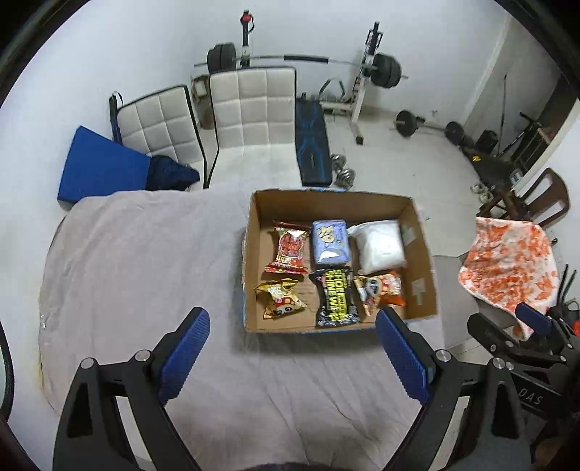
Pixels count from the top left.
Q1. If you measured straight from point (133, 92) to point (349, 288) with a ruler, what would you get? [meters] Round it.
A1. about 1.26 m

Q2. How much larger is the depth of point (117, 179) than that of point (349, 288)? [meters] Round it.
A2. about 0.24 m

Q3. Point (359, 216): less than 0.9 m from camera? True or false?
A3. true

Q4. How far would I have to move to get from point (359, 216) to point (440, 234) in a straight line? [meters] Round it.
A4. about 1.28 m

